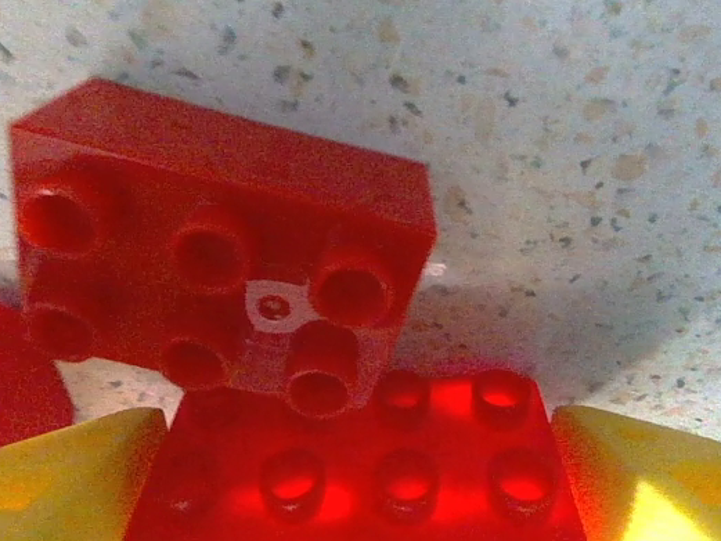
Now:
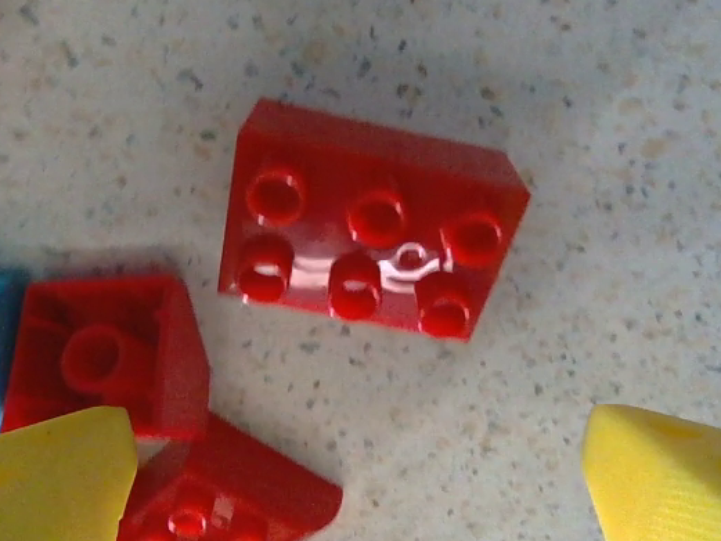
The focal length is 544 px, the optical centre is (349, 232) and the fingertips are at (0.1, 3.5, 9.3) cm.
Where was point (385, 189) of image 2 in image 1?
[215, 216]
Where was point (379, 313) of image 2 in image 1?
[234, 377]
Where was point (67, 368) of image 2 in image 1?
out of view
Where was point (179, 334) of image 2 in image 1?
[5, 372]
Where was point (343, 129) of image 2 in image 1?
[169, 130]
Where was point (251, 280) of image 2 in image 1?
[46, 326]
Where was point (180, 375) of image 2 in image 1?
[8, 421]
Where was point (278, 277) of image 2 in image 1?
[83, 324]
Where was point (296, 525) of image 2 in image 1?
out of view
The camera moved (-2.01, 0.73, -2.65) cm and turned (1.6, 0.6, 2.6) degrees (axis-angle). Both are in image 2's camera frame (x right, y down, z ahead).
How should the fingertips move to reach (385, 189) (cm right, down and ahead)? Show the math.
In image 1: (215, 216)
Lens distortion: small
Without the rotation = (215, 216) rotated by (-1.6, -0.6, -2.6) degrees = (209, 237)
Disparity in x = 209 − 385 = -176 px
Pixels from centre = 209 − 349 = -140 px
Depth = (focal length × move right − pixels from centre × move ahead) / disparity = (544 × (-2.01) − (-140) × (-2.65)) / (-176) = (-1093.44 − 371) / (-176) = -1464.44 / (-176) = 8.3 cm
Right of the camera = (x − centre x) × depth / focal length = (385 − 349) × 8.3 / 544 = 0.5 cm
Down from the camera = (y − centre y) × depth / focal length = (189 − 232) × 8.3 / 544 = -0.7 cm
Offset = (right, down, depth) − fingertips = (0.5, -0.7, 8.3) − (0.1, 3.5, 9.3) = (0.4, -4.2, -1.0) cm
Between the fingers? no
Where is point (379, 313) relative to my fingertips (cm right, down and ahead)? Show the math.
In image 1: (234, 377)
Lens distortion: small
Without the rotation = (234, 377) rotated by (-1.6, -0.6, -2.6) degrees = (234, 399)
Disparity in x = 234 − 379 = -145 px
Pixels from centre = 234 − 349 = -115 px
Depth = (focal length × move right − pixels from centre × move ahead) / disparity = (544 × (-2.01) − (-115) × (-2.65)) / (-145) = (-1093.44 − 304.75) / (-145) = -1398.19 / (-145) = 9.6 cm
Right of the camera = (x − centre x) × depth / focal length = (379 − 349) × 9.6 / 544 = 0.5 cm
Down from the camera = (y − centre y) × depth / focal length = (313 − 232) × 9.6 / 544 = 1.4 cm
Offset = (right, down, depth) − fingertips = (0.5, 1.4, 9.6) − (0.1, 3.5, 9.3) = (0.4, -2.1, 0.3) cm
Between the fingers? maybe
